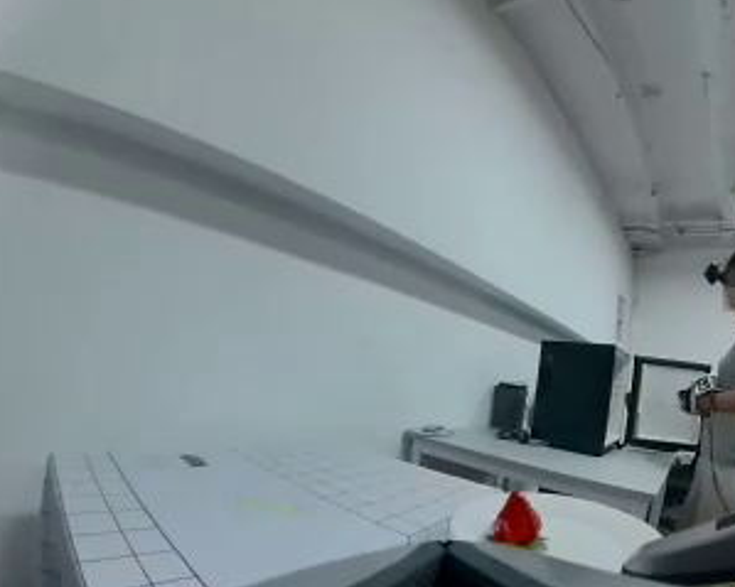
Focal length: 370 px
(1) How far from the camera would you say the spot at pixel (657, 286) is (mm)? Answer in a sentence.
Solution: From the viewpoint of this photo, the spot at pixel (657, 286) is 3978 mm away.
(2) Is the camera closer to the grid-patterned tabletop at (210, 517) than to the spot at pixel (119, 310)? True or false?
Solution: True.
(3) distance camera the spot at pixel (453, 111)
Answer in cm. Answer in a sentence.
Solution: Along the camera's viewing axis, the spot at pixel (453, 111) is 152.7 cm out.
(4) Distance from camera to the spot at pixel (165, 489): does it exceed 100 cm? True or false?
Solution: False.
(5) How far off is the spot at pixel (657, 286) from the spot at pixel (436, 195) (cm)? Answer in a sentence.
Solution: The distance of the spot at pixel (436, 195) from the spot at pixel (657, 286) is about 432.4 cm.
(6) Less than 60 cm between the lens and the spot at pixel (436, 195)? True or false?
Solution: False.
